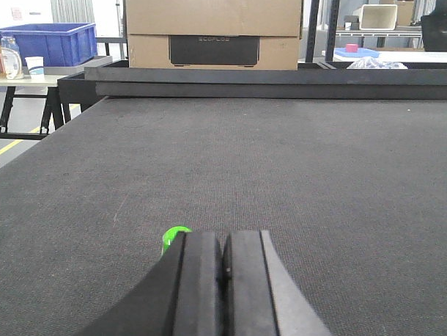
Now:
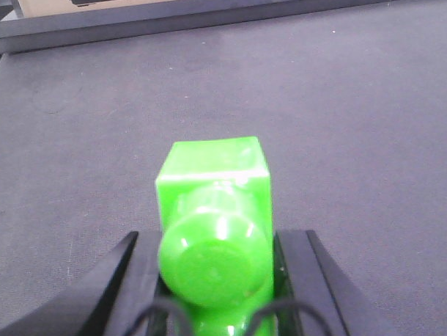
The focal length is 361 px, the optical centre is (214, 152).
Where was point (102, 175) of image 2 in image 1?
[167, 164]
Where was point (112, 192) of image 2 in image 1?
[173, 174]
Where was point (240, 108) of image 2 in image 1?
[311, 141]
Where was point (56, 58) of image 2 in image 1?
[145, 102]
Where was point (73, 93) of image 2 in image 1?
[154, 119]
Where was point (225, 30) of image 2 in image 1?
[299, 101]
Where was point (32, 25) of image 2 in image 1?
[133, 74]
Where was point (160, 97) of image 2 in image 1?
[232, 128]
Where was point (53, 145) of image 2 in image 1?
[127, 143]
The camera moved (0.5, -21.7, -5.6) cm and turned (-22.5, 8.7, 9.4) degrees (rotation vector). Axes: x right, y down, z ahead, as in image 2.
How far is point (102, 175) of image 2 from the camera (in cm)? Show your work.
Match in image 1: (167, 164)
Lens distortion: small
Without the rotation = (167, 164) rotated by (22.5, -8.7, -9.4) degrees = (95, 28)
Shift in y = 28 - 175 = -147 px
Pixels from centre = 28 - 152 = -124 px
Depth = (focal length × move down - pixels from centre × move ahead) / shift = (361 × (-21.7) - (-124) × (-5.6)) / (-147) = (-7833.7 - 694.4) / (-147) = -8528.1 / (-147) = 58.0 cm
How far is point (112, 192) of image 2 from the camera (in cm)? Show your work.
Match in image 1: (173, 174)
Lens distortion: small
Without the rotation = (173, 174) rotated by (22.5, -8.7, -9.4) degrees = (104, 39)
Shift in y = 39 - 192 = -153 px
Pixels from centre = 39 - 152 = -113 px
Depth = (focal length × move down - pixels from centre × move ahead) / shift = (361 × (-21.7) - (-113) × (-5.6)) / (-153) = (-7833.7 - 632.8) / (-153) = -8466.5 / (-153) = 55.3 cm
